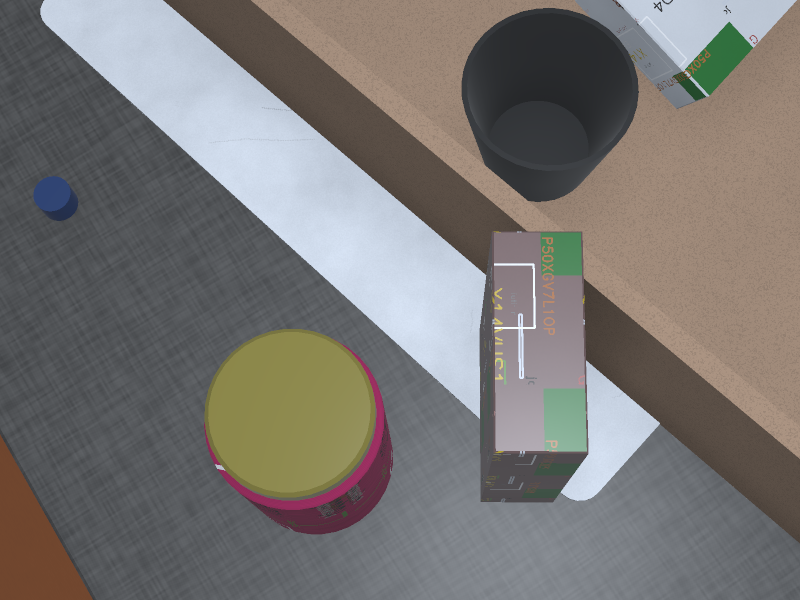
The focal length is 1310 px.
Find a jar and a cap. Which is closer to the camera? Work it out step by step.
Jar: at (300, 430), depth ~ 56.5 cm
Cap: at (55, 198), depth ~ 73.2 cm
Compare the depths: 56.5 < 73.2
Answer: jar
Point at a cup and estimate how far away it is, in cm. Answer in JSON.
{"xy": [548, 99], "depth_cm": 74.7}
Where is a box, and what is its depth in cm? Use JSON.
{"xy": [532, 366], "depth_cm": 53.7}
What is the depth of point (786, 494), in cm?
63.6
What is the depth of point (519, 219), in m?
0.61
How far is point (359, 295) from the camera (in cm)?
72.7
